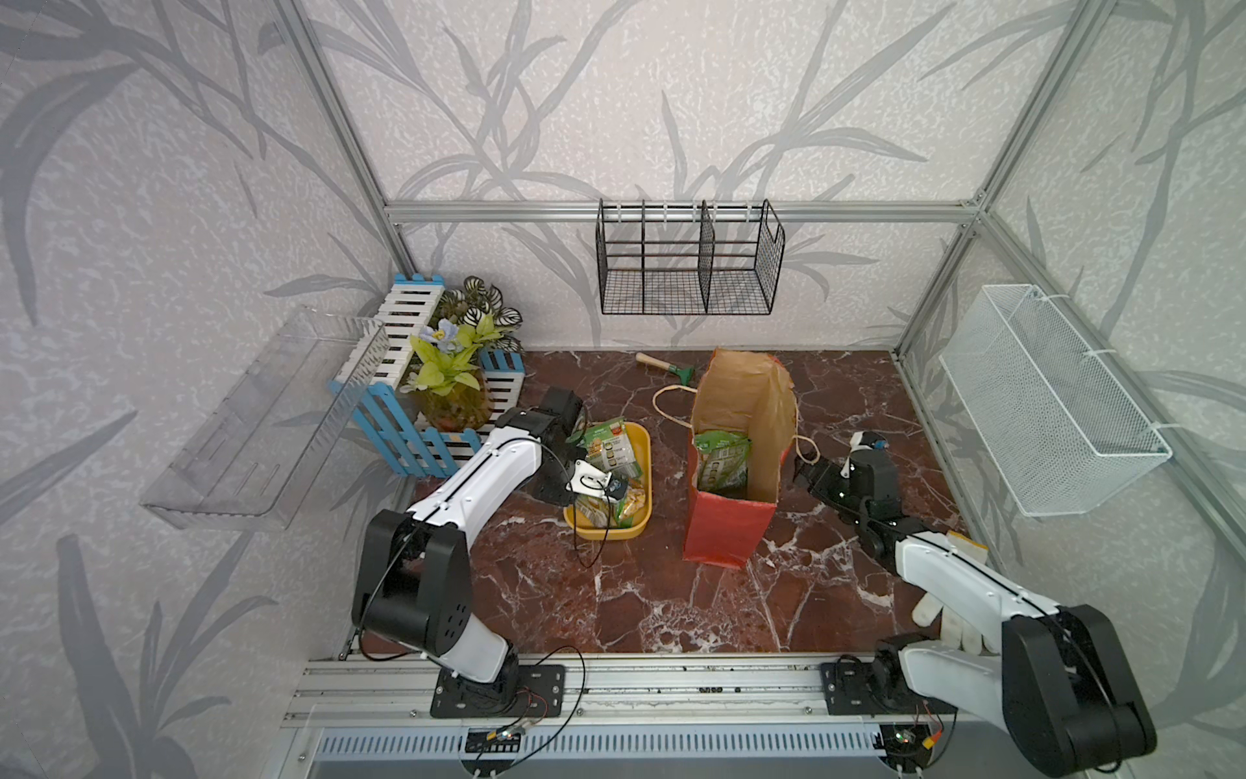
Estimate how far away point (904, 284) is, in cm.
113.1
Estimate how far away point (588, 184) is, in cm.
94.1
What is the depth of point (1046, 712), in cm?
40.8
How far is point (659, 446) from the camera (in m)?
1.05
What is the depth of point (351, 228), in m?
0.89
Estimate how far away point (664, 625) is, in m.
0.82
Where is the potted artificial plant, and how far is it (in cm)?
(451, 376), 85.1 cm
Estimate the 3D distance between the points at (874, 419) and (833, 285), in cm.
32.9
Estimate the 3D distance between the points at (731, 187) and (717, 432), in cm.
50.5
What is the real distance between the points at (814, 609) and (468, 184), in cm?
102.6
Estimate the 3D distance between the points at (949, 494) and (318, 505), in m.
1.19
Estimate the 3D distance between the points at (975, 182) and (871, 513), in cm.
71.8
